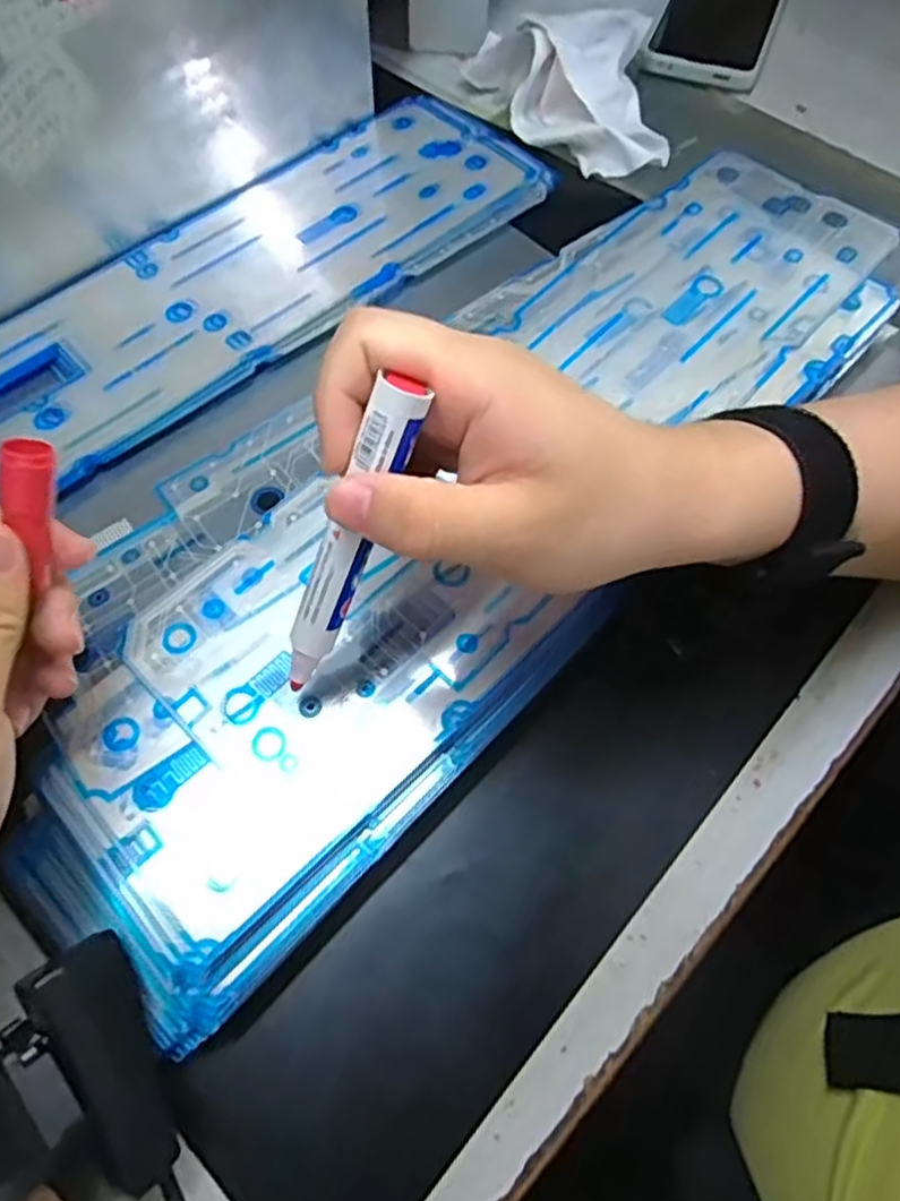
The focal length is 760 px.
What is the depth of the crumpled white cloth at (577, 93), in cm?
46.7
